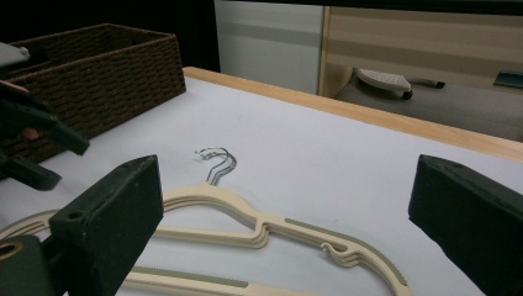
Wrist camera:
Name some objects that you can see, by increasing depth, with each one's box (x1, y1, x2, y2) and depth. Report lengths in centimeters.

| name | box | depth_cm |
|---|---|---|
| beige clothes hanger | [155, 183, 411, 296] | 26.3 |
| brown wicker basket | [0, 23, 185, 163] | 42.9 |
| office chair | [356, 69, 445, 100] | 179.5 |

